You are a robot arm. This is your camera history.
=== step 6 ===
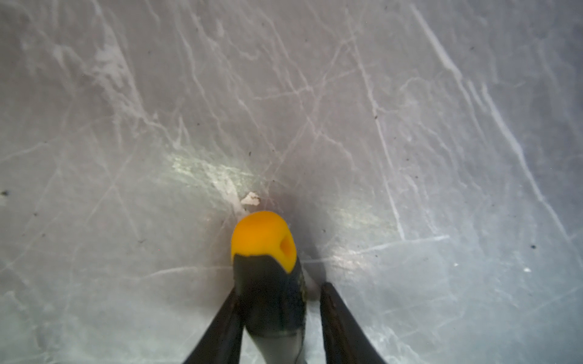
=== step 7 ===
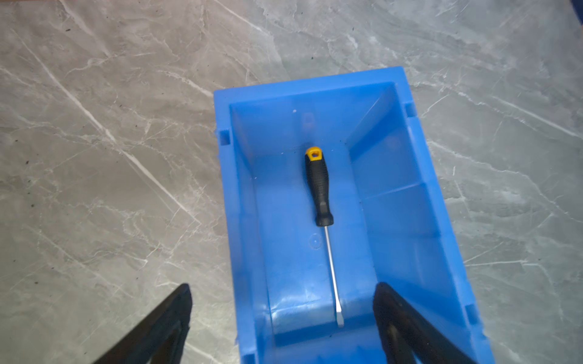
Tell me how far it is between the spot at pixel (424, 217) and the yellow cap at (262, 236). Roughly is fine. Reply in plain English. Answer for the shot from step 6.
Somewhere around 73 mm.

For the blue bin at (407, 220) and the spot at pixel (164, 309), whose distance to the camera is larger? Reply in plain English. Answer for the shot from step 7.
The blue bin at (407, 220) is farther.

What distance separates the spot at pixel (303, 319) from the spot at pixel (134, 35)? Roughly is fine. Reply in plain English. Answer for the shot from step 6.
Around 122 mm.

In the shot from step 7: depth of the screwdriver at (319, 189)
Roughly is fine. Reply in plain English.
I'd estimate 234 mm.

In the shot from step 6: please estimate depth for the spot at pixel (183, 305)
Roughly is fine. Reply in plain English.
Looks like 98 mm.

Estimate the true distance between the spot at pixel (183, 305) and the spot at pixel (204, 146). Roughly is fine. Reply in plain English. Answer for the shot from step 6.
72 mm or so.

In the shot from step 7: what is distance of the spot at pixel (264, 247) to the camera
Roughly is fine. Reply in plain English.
Maybe 238 mm.

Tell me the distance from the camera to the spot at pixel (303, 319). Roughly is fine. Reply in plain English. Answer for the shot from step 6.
Looks like 84 mm.

